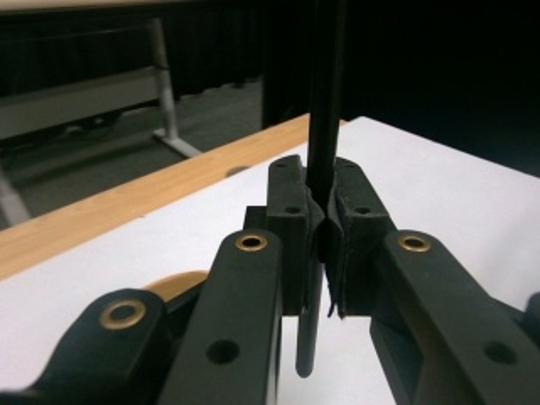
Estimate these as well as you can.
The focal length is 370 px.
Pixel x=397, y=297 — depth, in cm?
7 centimetres

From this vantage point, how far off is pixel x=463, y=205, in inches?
16 inches

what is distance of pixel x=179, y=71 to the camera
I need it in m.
2.35 metres

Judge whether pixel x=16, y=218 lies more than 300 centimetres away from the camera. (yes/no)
No

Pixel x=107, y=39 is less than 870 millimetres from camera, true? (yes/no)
No

